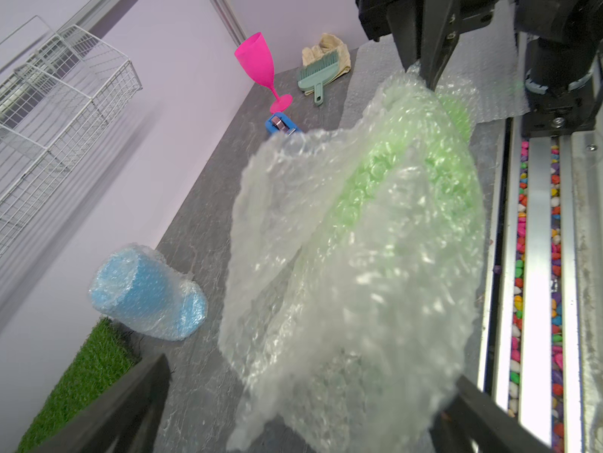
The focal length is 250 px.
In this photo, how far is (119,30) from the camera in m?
0.586

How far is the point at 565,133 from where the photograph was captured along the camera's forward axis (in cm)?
35.7

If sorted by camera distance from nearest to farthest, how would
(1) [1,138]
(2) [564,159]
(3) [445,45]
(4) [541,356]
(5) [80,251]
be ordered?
(3) [445,45] → (4) [541,356] → (2) [564,159] → (1) [1,138] → (5) [80,251]

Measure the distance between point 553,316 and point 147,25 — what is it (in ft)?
3.113

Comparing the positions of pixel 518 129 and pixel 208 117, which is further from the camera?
pixel 208 117

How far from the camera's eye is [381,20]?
0.691ft

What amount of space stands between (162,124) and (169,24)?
0.262 meters

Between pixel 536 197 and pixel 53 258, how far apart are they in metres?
0.874

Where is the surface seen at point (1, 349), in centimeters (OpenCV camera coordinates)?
(-60.4, 23.1, 47.4)

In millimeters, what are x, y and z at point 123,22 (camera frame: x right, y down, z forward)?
(-439, -468, 590)

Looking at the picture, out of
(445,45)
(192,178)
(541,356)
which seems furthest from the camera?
(192,178)

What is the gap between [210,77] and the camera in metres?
0.794

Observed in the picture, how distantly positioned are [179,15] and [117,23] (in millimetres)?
185

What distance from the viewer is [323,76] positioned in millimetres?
675

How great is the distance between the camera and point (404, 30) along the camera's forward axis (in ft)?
0.626

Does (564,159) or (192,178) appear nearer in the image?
(564,159)

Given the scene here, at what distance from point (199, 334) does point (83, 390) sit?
0.244m

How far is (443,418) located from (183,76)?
0.887m

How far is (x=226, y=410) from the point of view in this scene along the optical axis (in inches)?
14.49

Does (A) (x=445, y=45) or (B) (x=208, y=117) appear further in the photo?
(B) (x=208, y=117)

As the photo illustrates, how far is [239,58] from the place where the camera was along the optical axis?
0.610 metres

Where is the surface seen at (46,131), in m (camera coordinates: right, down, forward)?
(-0.527, -0.183, 0.489)

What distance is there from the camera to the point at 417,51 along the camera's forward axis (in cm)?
19.4
